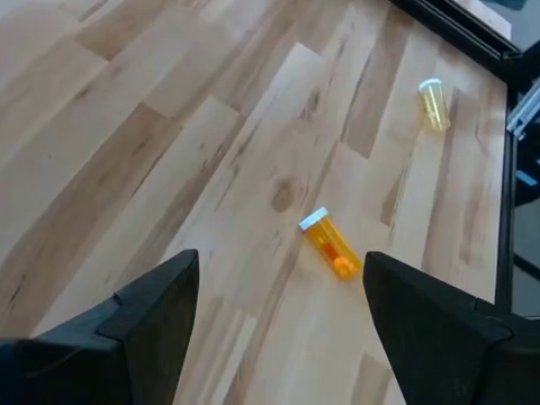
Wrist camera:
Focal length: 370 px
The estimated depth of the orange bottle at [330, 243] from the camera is 323 millimetres.
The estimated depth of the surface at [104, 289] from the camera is 251 millimetres.
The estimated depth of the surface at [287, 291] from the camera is 305 millimetres.
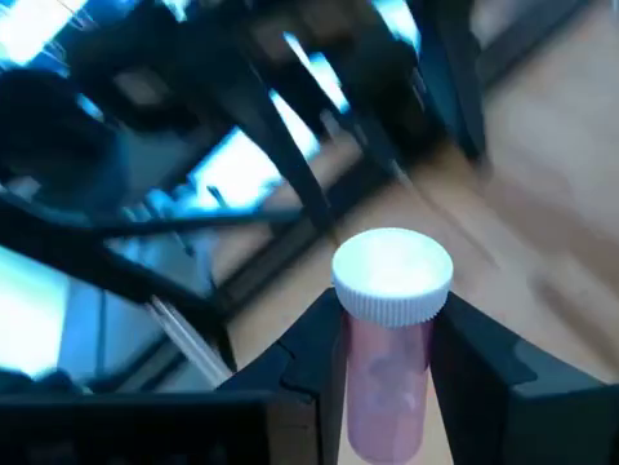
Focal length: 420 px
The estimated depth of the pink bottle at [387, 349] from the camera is 88 millimetres.
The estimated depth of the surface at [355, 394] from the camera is 98 millimetres.
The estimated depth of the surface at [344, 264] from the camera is 93 millimetres.
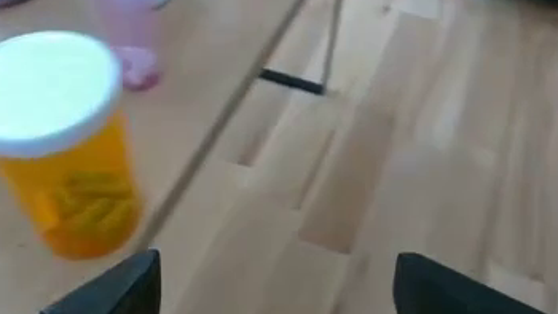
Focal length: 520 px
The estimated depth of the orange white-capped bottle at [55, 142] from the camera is 129 millimetres.
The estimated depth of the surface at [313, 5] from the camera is 541 millimetres.
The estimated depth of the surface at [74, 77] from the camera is 140 millimetres.
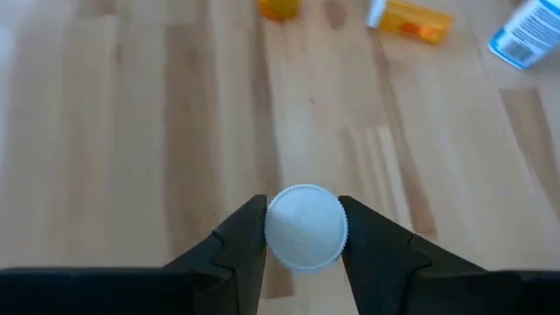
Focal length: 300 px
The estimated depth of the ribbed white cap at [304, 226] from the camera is 88 millimetres.
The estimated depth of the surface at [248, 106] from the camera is 244 millimetres.
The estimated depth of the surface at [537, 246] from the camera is 213 millimetres.
